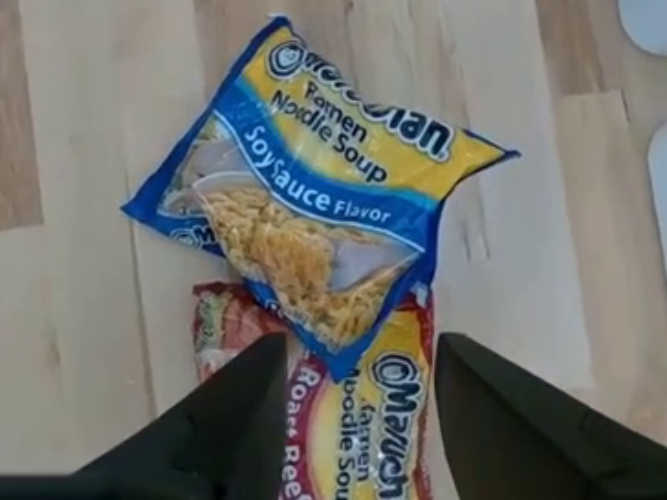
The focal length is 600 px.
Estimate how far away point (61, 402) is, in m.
0.285
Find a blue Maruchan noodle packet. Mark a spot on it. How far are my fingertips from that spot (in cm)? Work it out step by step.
Where the fingertips would meet: pixel (366, 360), depth ≈ 10.9 cm
Blue Maruchan noodle packet: pixel (303, 184), depth ≈ 24.8 cm
Forward = object depth − fingertip depth = 24.8 − 10.9 = 13.9 cm
Right of the fingertips ≈ -1.3 cm
Down from the fingertips ≈ -5.0 cm
Total distance = √(forward² + right² + down²) = √(13.9² + (-1.3)² + (-5.0)²) = 14.8 cm
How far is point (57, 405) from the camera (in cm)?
28.5
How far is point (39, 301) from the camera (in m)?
0.287
